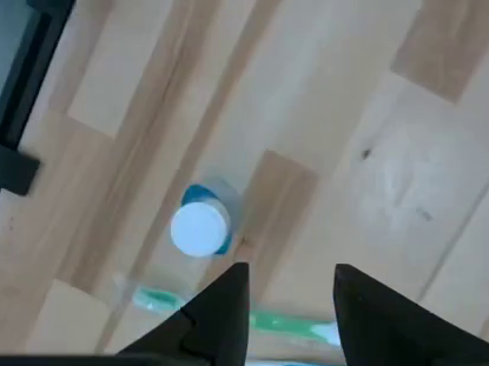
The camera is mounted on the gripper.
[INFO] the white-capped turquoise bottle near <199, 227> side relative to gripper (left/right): left
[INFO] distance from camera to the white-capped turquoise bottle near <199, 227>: 15.1 cm
